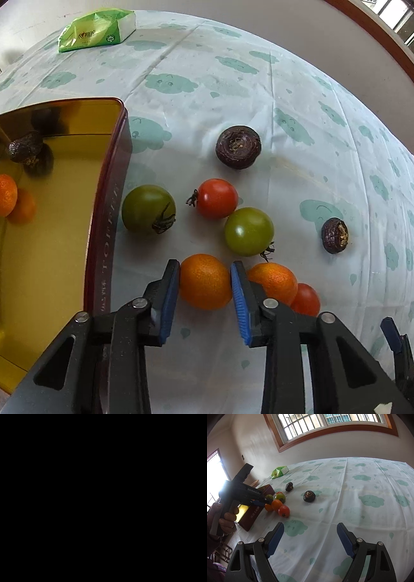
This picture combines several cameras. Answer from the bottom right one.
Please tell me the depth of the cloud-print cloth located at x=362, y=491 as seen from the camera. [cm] around 19.5 cm
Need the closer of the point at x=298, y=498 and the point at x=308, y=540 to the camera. the point at x=308, y=540
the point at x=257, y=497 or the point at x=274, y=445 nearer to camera the point at x=257, y=497
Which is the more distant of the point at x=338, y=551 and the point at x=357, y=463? the point at x=357, y=463
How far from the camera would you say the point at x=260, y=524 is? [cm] around 22.0 cm
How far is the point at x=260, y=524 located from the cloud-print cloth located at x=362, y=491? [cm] around 32.9 cm
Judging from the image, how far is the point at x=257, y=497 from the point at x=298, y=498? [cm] around 12.8 cm
